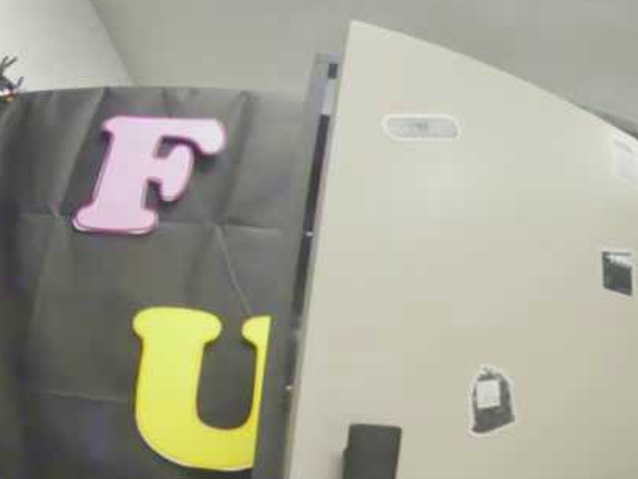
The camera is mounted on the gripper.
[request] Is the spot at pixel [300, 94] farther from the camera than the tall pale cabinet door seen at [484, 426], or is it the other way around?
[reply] spot at pixel [300, 94]
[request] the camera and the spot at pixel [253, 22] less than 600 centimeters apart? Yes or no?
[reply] yes
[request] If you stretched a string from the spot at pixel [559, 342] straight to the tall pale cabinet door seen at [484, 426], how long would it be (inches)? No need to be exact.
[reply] 4
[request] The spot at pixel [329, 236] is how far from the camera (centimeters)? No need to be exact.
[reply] 39
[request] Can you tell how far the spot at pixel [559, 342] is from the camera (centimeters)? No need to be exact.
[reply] 39
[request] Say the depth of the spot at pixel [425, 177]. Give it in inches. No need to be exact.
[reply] 17
